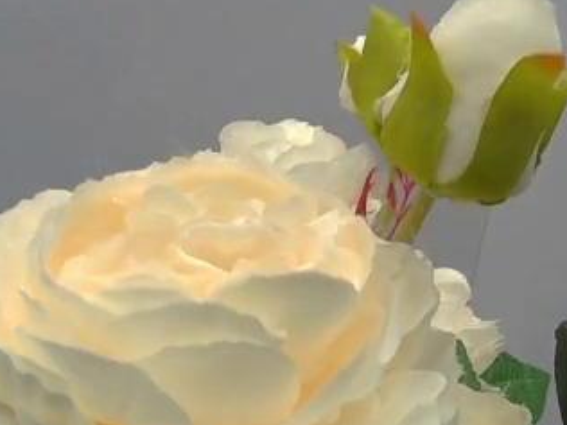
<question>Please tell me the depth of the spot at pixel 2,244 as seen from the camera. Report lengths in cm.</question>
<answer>around 9.7 cm</answer>
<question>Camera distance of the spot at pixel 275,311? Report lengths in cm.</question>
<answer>around 8.1 cm</answer>
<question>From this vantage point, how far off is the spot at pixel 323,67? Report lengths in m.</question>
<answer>around 0.477 m</answer>
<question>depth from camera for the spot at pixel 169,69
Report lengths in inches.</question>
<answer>around 17.8 in</answer>
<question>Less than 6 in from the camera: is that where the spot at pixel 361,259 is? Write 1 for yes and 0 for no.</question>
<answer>1</answer>
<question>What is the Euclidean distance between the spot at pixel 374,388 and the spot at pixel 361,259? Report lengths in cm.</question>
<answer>around 1.8 cm</answer>
